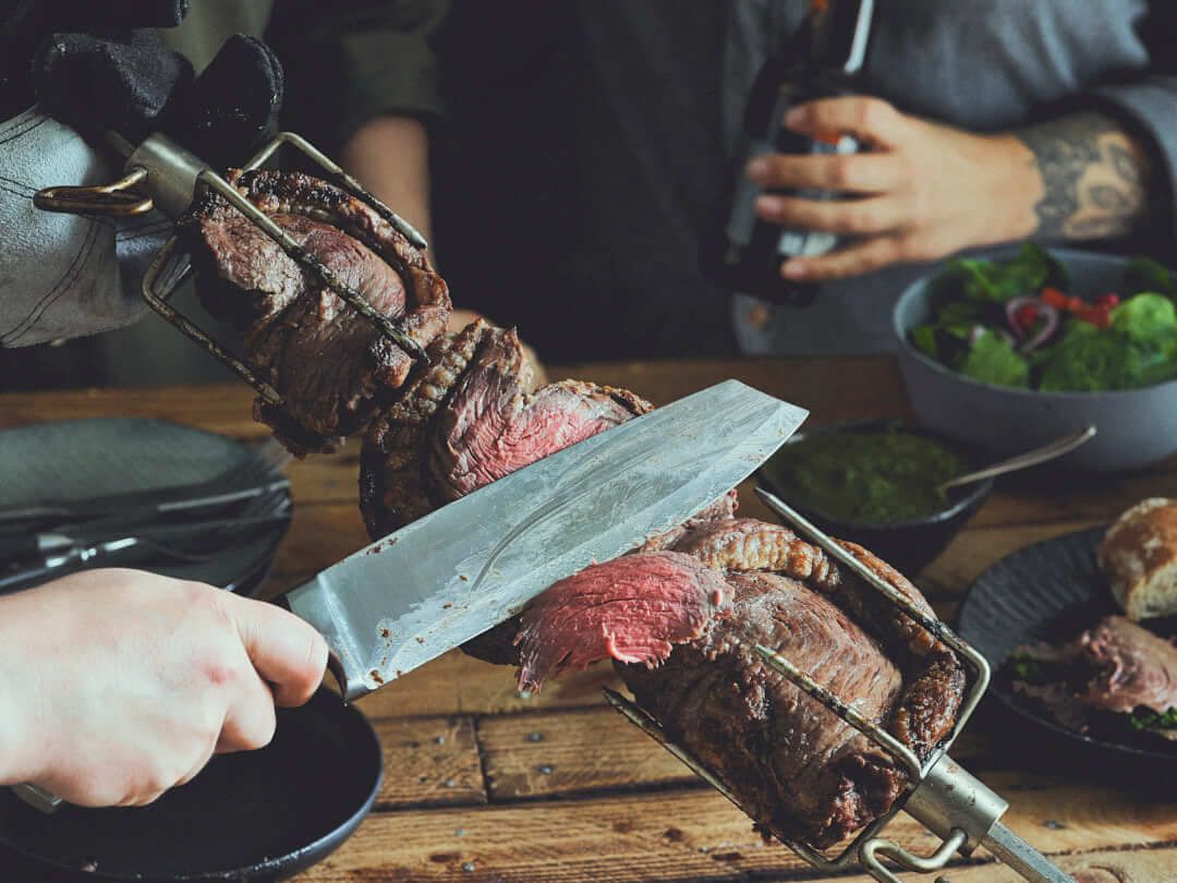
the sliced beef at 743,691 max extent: 15.7 cm.
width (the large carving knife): 4.4 cm.
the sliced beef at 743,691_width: 9.3 cm.
